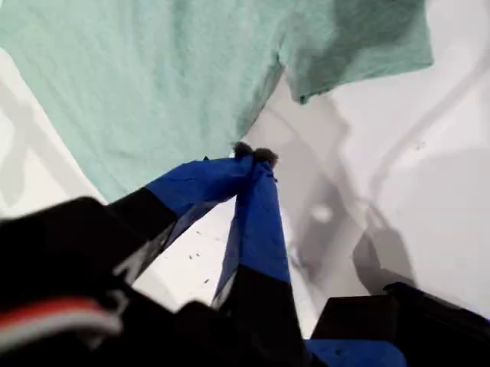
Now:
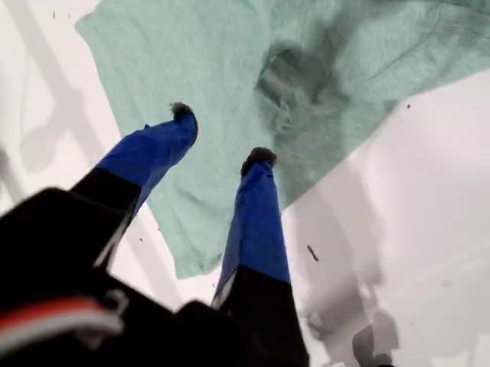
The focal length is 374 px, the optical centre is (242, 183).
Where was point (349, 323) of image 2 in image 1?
[341, 239]
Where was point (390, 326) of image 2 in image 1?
[385, 223]
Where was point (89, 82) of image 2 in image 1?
[31, 91]
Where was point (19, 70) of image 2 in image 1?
out of view
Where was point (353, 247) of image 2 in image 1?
[307, 144]
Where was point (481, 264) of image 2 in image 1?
[449, 97]
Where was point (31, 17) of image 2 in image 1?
out of view
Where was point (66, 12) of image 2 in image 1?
out of view
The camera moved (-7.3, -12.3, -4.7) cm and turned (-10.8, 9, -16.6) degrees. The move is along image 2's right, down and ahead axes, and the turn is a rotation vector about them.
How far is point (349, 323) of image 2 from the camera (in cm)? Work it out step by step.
Match in image 1: (341, 239)
Lens distortion: small
Without the rotation = (341, 239) rotated by (10.8, -9, 16.6) degrees = (271, 185)
Disparity in y = 185 - 323 = -138 px
Pixels from centre = 185 - 183 = 2 px
Depth = (focal length * move down - pixels from centre * move ahead) / disparity = (374 * (-12.3) - 2 * (-4.7)) / (-138) = (-4600.2 - (-9.4)) / (-138) = -4590.8 / (-138) = 33.3 cm
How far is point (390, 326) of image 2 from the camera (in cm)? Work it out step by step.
Match in image 1: (385, 223)
Lens distortion: small
Without the rotation = (385, 223) rotated by (10.8, -9, 16.6) degrees = (314, 182)
Disparity in y = 182 - 326 = -144 px
Pixels from centre = 182 - 183 = -1 px
Depth = (focal length * move down - pixels from centre * move ahead) / disparity = (374 * (-12.3) - (-1) * (-4.7)) / (-144) = (-4600.2 - 4.7) / (-144) = -4604.9 / (-144) = 32.0 cm
